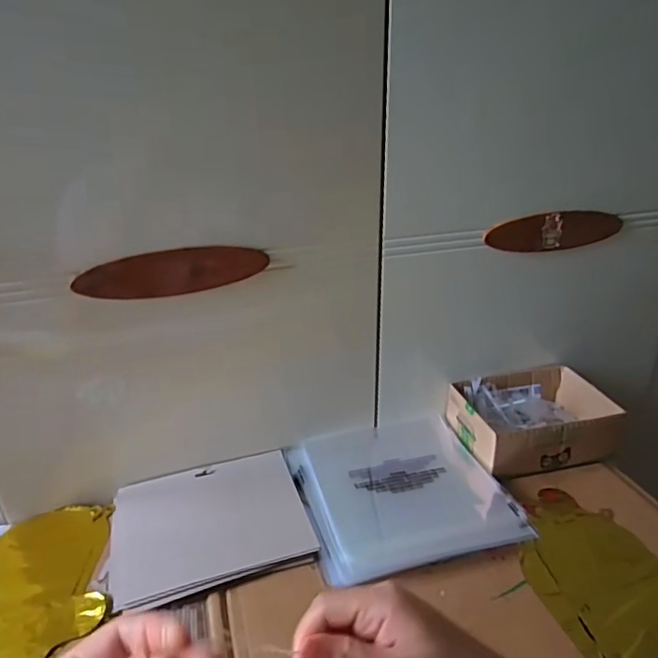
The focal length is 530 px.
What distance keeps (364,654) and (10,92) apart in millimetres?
644

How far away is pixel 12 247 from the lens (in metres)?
0.562

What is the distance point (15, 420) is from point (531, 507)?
582 mm

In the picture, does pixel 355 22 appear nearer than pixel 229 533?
No

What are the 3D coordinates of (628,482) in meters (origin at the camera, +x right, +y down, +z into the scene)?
(0.372, 0.191, 0.657)

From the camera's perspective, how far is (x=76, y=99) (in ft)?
2.085

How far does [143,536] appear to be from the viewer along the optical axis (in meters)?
0.568

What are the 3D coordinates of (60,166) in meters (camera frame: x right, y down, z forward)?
(-0.317, -0.191, 0.624)

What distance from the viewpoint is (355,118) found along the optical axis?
702mm

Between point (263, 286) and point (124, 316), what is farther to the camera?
point (263, 286)

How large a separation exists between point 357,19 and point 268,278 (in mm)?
350

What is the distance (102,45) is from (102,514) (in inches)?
22.20

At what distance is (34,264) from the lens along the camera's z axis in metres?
0.575

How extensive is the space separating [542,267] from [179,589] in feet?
2.067

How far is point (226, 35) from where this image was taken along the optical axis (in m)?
0.689

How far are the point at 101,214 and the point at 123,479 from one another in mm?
327

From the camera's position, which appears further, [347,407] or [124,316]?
[347,407]

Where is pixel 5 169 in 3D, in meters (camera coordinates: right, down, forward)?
(-0.350, -0.172, 0.572)

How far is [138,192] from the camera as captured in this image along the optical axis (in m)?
0.681

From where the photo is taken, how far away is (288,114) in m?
0.714

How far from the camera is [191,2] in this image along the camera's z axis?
670 millimetres

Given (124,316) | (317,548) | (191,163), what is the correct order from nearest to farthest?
1. (317,548)
2. (124,316)
3. (191,163)

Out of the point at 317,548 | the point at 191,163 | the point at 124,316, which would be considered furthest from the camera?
the point at 191,163
